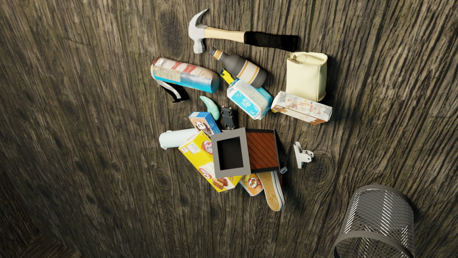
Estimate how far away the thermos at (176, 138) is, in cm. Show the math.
Opposite edges: (158, 139), (198, 131)
True span across the view ≈ 15.8 cm
Span in the image = sqrt((198 - 158)^2 + (139 - 131)^2) = 41 px
Focal length ≈ 330 px
Distance = focal length * true span / span in the image = 330 * 15.8 / 41 = 127.2 cm
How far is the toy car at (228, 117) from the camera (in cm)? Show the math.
Opposite edges: (224, 106), (231, 129)
True span across the view ≈ 8.6 cm
Span in the image = sqrt((231 - 224)^2 + (129 - 106)^2) = 24 px
Distance = focal length * true span / span in the image = 330 * 8.6 / 24 = 118.2 cm
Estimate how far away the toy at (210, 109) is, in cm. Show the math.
Opposite edges: (200, 95), (219, 118)
True span across the view ≈ 10.4 cm
Span in the image = sqrt((219 - 200)^2 + (118 - 95)^2) = 30 px
Distance = focal length * true span / span in the image = 330 * 10.4 / 30 = 114.4 cm
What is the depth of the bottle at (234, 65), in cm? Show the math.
Opposite edges: (210, 51), (264, 81)
True span across the view ≈ 18.4 cm
Span in the image = sqrt((264 - 210)^2 + (81 - 51)^2) = 62 px
Distance = focal length * true span / span in the image = 330 * 18.4 / 62 = 97.9 cm
